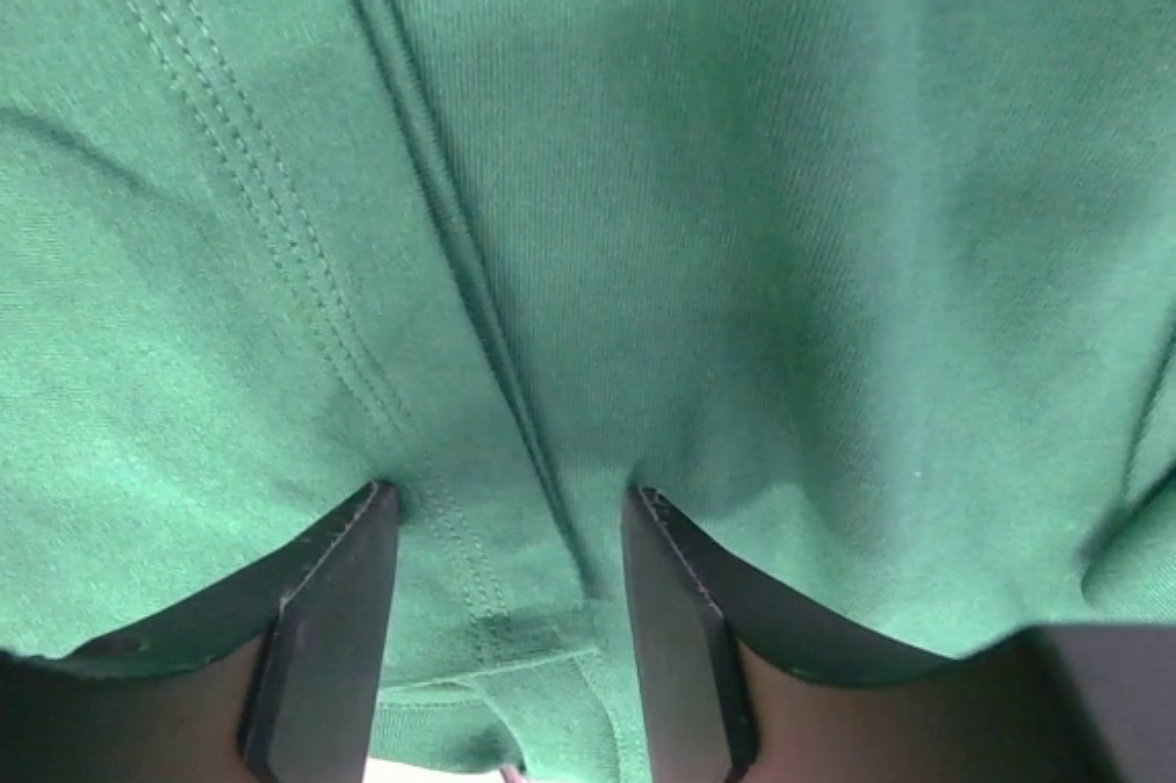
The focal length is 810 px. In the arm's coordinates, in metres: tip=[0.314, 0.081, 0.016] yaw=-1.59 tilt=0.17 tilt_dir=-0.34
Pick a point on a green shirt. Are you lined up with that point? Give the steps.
Green shirt: pixel (767, 214)
Going straight down, the gripper lands at: (505, 489)
Offset right in the picture ≈ 0.039 m
Offset up in the picture ≈ 0.054 m
Picture right, in the arm's axes = (cos(yaw), sin(yaw)) = (cos(-1.59), sin(-1.59)) = (-0.019, -1.000)
Picture up, in the arm's axes = (-sin(yaw), cos(yaw)) = (1.000, -0.019)
Move = offset right · picture right + offset up · picture up = 0.039 · (-0.019, -1.000) + 0.054 · (1.000, -0.019) = (0.053, -0.040) m
Goal = tip + move = (0.314, 0.081) + (0.053, -0.040) = (0.367, 0.041) m
Distance to move = √(0.053² + (-0.040)²) = 0.066 m
Lined up (within 0.02 m)? 0.066 ≥ 0.02, so no
